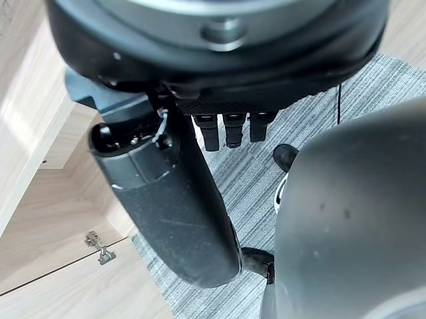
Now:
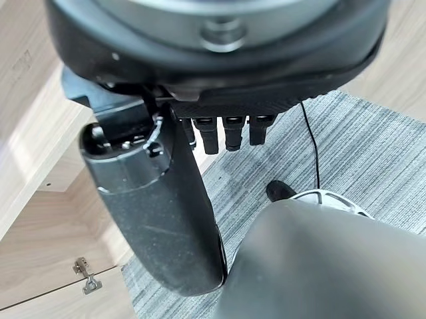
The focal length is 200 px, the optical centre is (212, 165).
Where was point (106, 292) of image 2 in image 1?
[120, 261]
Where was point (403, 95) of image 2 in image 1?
[414, 46]
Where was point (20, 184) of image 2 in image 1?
[22, 157]
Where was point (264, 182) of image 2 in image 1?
[270, 146]
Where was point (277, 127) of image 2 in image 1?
hidden
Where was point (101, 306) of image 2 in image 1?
[118, 274]
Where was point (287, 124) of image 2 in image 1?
hidden
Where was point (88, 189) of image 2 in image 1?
[86, 165]
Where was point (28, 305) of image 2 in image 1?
[46, 280]
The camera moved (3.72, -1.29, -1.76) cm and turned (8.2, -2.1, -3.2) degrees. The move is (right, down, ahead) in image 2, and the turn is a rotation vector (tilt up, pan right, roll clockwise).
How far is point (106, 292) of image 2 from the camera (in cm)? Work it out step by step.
Same point in image 1: (120, 261)
Lens distortion: small
Corrected for the turn = (120, 261) rotated by (-8.2, 2.1, 3.2) degrees = (115, 291)
Disparity in x = 115 - 106 = 9 px, too small to triangulate
Depth ≈ 56.2 cm
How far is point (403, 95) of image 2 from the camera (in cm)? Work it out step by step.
Same point in image 1: (414, 46)
Lens distortion: too large to triangulate
Depth ≈ 51.4 cm
